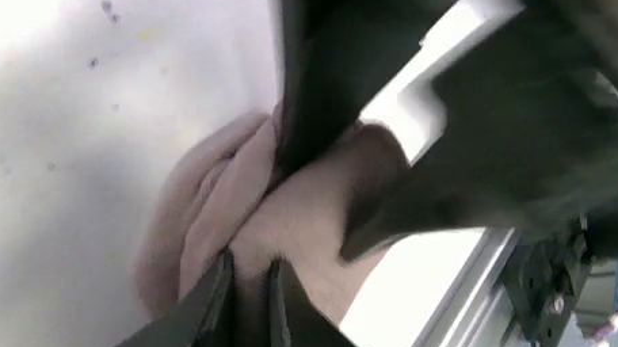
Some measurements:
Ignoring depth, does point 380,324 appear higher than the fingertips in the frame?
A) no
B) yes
A)
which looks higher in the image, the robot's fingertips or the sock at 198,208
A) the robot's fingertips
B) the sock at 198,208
B)
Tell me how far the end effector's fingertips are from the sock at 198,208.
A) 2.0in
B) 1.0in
B)
